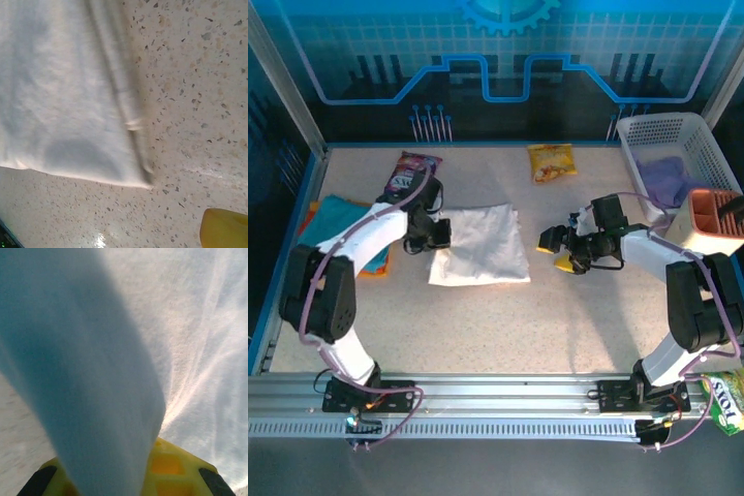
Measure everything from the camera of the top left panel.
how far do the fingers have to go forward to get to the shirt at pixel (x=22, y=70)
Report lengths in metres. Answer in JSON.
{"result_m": 0.144}
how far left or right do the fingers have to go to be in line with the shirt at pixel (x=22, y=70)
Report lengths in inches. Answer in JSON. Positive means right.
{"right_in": -2.1}
